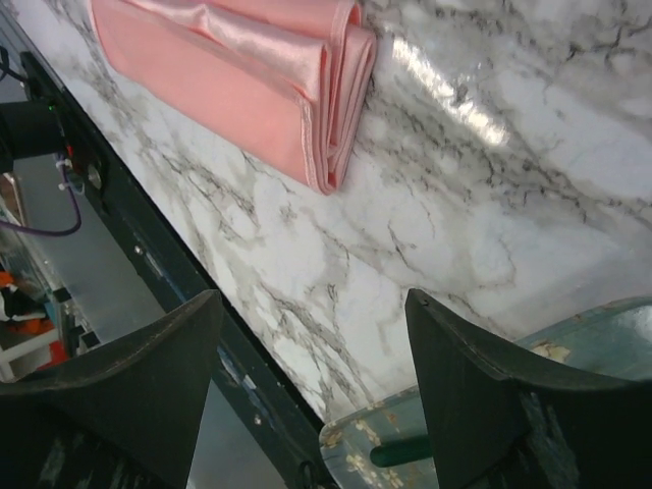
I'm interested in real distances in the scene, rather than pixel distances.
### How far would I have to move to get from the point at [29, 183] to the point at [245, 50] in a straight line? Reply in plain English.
The estimated distance from the point at [245, 50] to the point at [29, 183] is 717 millimetres.

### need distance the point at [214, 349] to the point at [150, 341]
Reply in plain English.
The direct distance between the point at [214, 349] and the point at [150, 341] works out to 49 millimetres.

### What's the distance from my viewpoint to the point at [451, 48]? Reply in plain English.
From the lens, the point at [451, 48] is about 166 millimetres away.

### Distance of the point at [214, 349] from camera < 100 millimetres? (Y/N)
N

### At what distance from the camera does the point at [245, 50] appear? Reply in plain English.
Measured from the camera, the point at [245, 50] is 218 millimetres away.

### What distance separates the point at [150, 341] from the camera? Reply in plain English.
The point at [150, 341] is at a depth of 96 millimetres.

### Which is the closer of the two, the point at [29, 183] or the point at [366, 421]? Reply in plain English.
In the depth comparison of the point at [29, 183] and the point at [366, 421], the closer one is the point at [366, 421].

